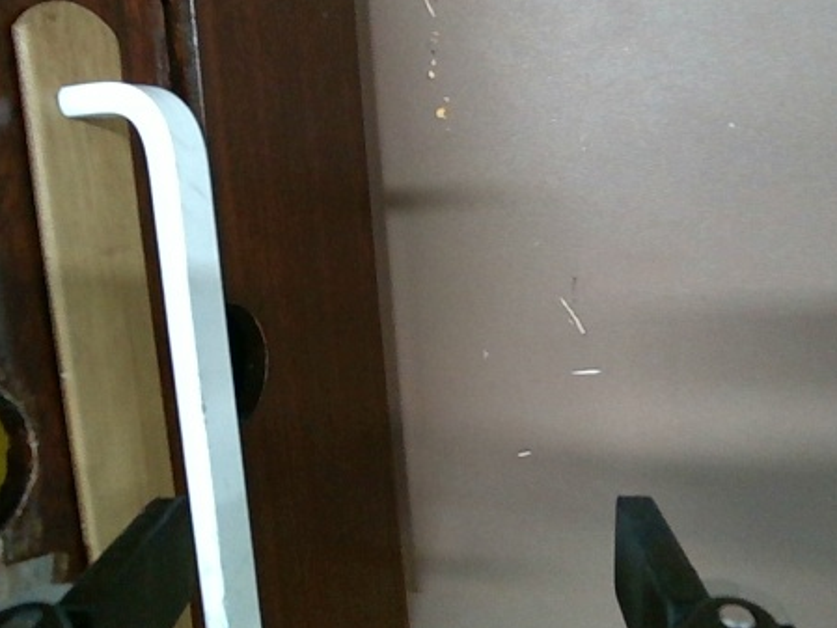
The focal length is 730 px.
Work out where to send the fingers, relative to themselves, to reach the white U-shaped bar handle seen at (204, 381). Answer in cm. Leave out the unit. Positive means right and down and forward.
[-4.6, -3.0, 0.3]

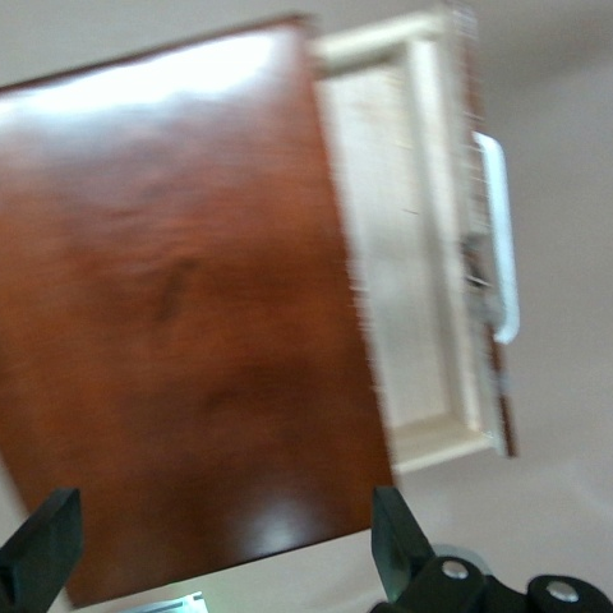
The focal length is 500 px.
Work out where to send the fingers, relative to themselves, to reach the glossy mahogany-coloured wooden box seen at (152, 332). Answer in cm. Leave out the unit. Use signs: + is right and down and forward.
[-5.5, -3.7, 14.5]

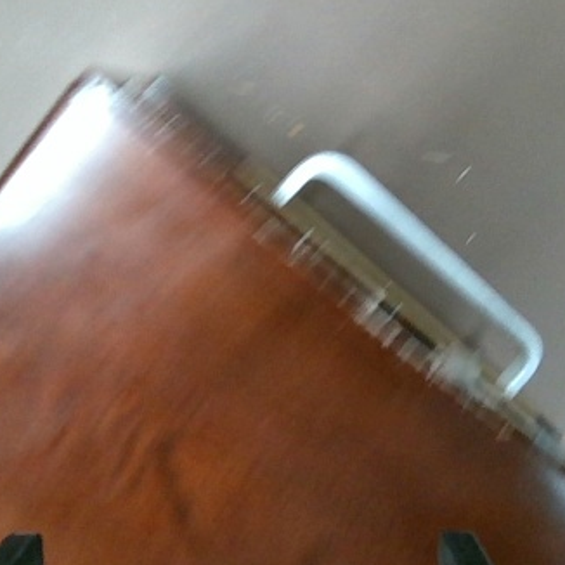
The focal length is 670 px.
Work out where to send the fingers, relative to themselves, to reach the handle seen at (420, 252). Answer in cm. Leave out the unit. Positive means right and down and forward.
[10.8, -6.5, 33.0]

